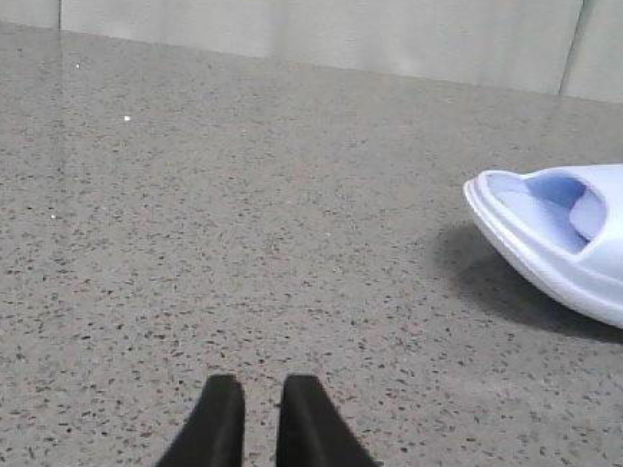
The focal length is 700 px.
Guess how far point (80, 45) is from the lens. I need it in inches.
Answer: 22.0 inches
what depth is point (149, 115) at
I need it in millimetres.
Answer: 442 millimetres
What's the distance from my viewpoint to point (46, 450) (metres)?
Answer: 0.194 metres
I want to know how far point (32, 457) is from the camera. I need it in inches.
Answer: 7.5 inches
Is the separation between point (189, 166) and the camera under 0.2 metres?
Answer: no
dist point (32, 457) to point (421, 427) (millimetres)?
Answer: 118 millimetres
